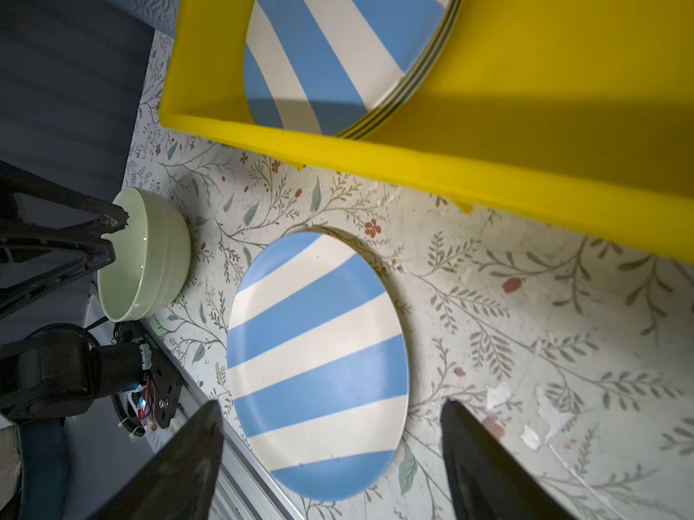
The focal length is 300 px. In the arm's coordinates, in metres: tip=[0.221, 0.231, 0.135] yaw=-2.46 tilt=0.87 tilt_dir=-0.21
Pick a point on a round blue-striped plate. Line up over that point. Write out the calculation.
Round blue-striped plate: at (318, 360)
Going straight down, the gripper lands at: (447, 357)
Error right in the image ≈ -0.106 m
Error up in the image ≈ -0.012 m
Image right, in the arm's axes = (cos(yaw), sin(yaw)) = (cos(-2.46), sin(-2.46)) = (-0.777, -0.630)
Image up, in the arm's axes = (-sin(yaw), cos(yaw)) = (0.630, -0.777)
Move = error right · image right + error up · image up = -0.106 · (-0.777, -0.630) + (-0.012) · (0.630, -0.777) = (0.075, 0.076) m
Target = tip + move = (0.221, 0.231) + (0.075, 0.076) = (0.296, 0.307) m
Length of the move = √(0.075² + 0.076²) = 0.107 m
Lined up to begin with (within 0.02 m)? 0.107 ≥ 0.02, so no
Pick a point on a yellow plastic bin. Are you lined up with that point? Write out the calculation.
Yellow plastic bin: at (590, 111)
Going straight down, the gripper lands at: (447, 357)
Error right in the image ≈ 0.086 m
Error up in the image ≈ 0.126 m
Image right, in the arm's axes = (cos(yaw), sin(yaw)) = (cos(-2.46), sin(-2.46)) = (-0.777, -0.630)
Image up, in the arm's axes = (-sin(yaw), cos(yaw)) = (0.630, -0.777)
Move = error right · image right + error up · image up = 0.086 · (-0.777, -0.630) + 0.126 · (0.630, -0.777) = (0.013, -0.152) m
Target = tip + move = (0.221, 0.231) + (0.013, -0.152) = (0.234, 0.079) m
Length of the move = √(0.013² + (-0.152)²) = 0.153 m
Lined up (within 0.02 m)? 0.153 ≥ 0.02, so no
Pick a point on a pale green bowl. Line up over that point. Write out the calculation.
Pale green bowl: at (152, 277)
Going straight down, the gripper lands at: (447, 357)
Error right in the image ≈ -0.293 m
Error up in the image ≈ 0.060 m
Image right, in the arm's axes = (cos(yaw), sin(yaw)) = (cos(-2.46), sin(-2.46)) = (-0.777, -0.630)
Image up, in the arm's axes = (-sin(yaw), cos(yaw)) = (0.630, -0.777)
Move = error right · image right + error up · image up = -0.293 · (-0.777, -0.630) + 0.060 · (0.630, -0.777) = (0.265, 0.138) m
Target = tip + move = (0.221, 0.231) + (0.265, 0.138) = (0.486, 0.369) m
Length of the move = √(0.265² + 0.138²) = 0.299 m
Lined up to begin with (within 0.02 m)? 0.299 ≥ 0.02, so no
